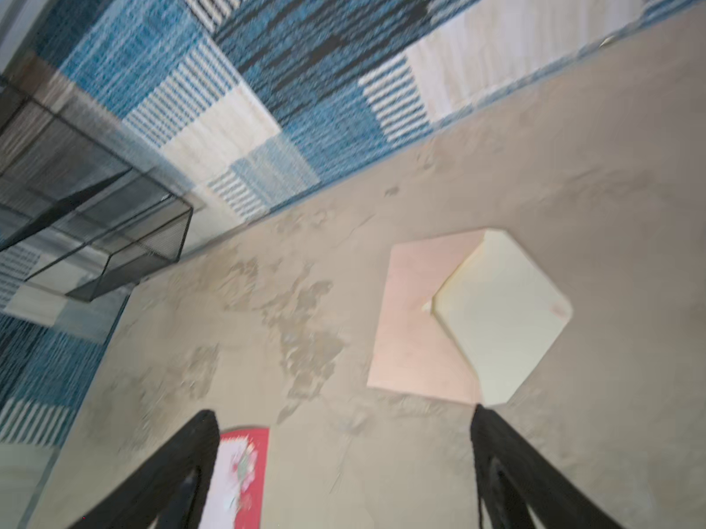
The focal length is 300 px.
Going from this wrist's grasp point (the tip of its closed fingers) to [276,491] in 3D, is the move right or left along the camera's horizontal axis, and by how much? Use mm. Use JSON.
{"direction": "left", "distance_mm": 77}

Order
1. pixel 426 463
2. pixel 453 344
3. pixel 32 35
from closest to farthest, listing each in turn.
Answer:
pixel 426 463 → pixel 453 344 → pixel 32 35

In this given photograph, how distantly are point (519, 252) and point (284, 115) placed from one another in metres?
0.38

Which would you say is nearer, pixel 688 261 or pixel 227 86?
pixel 688 261

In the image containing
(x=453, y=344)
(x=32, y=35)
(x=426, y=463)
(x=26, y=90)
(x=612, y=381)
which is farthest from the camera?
(x=26, y=90)

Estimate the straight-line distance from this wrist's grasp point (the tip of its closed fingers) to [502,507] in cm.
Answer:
4.7

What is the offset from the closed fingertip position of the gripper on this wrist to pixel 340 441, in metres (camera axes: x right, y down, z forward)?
(-0.009, 0.115, 0.204)

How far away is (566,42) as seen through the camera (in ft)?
1.25

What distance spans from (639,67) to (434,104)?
0.22m

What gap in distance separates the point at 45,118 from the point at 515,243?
691 mm

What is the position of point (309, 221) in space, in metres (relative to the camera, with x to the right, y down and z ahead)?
(-0.074, -0.068, 0.498)

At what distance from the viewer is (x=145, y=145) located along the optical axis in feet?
1.64

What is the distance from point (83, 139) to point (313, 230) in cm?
41.0

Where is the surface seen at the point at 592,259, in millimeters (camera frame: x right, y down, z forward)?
(205, -4, 260)

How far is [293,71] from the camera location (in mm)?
412

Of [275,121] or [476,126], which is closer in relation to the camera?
[476,126]

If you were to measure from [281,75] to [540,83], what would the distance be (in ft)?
1.13

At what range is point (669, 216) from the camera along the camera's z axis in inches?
9.74

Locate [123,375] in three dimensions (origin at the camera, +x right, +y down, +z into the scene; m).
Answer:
(-0.455, 0.206, 0.582)

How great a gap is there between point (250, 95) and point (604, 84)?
1.465 feet

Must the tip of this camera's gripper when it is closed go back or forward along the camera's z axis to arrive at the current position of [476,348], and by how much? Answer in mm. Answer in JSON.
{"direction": "forward", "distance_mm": 178}

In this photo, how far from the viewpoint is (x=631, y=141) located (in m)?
0.29

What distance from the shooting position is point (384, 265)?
0.37m

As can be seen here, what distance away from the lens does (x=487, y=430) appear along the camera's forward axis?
87 mm

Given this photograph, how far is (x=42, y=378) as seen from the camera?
62.5 cm

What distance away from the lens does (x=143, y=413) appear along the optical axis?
48.9 centimetres

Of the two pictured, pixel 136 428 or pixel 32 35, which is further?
pixel 136 428
